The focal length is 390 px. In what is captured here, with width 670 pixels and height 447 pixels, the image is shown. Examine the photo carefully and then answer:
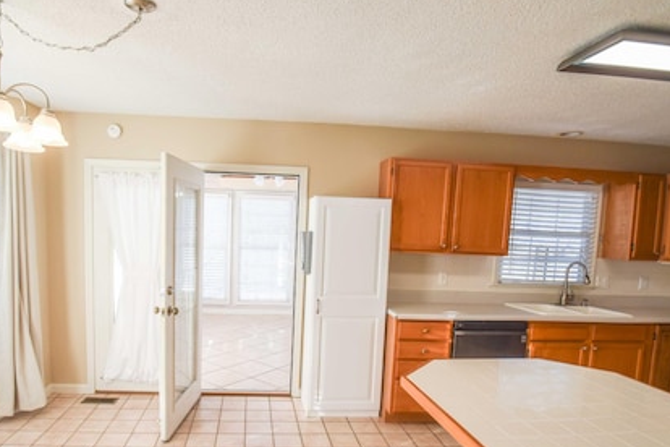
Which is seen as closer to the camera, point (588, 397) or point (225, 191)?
point (588, 397)

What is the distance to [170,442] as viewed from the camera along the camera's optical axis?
7.94 ft

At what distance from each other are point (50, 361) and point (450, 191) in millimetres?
3780

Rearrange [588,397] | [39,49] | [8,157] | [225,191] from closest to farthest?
1. [588,397]
2. [39,49]
3. [8,157]
4. [225,191]

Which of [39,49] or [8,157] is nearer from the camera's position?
[39,49]

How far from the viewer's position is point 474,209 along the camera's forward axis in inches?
139

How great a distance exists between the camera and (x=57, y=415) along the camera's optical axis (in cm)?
262

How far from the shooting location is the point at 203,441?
8.17ft

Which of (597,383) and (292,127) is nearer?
(597,383)

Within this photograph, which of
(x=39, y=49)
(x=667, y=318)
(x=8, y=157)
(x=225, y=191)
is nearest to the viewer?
(x=39, y=49)

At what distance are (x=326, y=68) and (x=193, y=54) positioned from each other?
2.45ft

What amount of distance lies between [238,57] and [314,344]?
2092 millimetres

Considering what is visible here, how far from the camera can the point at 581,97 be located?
290 centimetres

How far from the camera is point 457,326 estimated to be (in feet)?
10.4

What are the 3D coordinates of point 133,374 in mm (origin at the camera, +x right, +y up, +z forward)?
(-1854, -1386, 3154)

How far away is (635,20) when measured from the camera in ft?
6.30

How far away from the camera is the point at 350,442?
269 cm

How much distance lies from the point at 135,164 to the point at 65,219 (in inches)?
30.7

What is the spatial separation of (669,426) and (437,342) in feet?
5.64

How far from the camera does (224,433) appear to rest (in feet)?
8.65

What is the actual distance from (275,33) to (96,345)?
292cm

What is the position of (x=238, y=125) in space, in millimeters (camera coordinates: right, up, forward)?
(-877, 830, 3416)

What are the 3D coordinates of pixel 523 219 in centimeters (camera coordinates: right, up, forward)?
(170, -1, 401)
